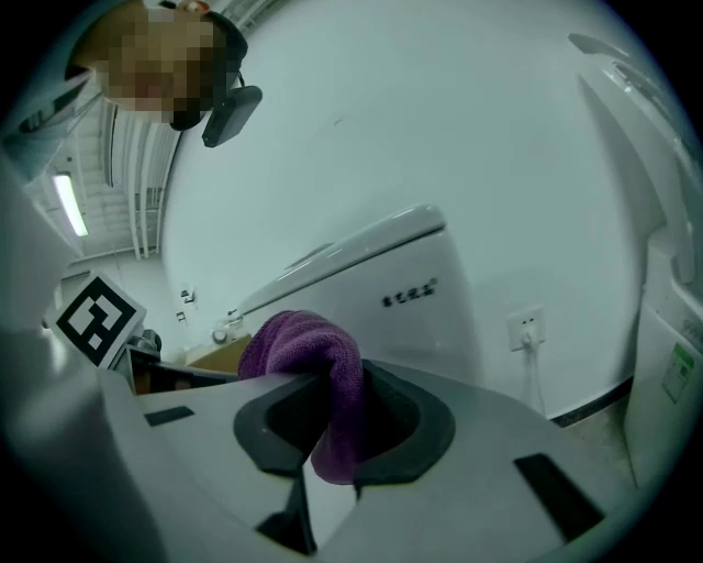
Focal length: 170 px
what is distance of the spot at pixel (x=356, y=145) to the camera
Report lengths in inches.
Approx. 12.8 in
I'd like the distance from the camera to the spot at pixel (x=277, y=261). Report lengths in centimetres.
Approx. 51.3 cm
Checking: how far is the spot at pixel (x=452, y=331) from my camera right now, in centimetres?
Approx. 12.4 cm
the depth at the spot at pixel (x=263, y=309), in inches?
Approx. 9.1 in
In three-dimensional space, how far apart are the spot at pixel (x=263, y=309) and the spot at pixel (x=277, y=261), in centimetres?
Approx. 31.7 cm
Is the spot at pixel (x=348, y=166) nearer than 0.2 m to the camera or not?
No
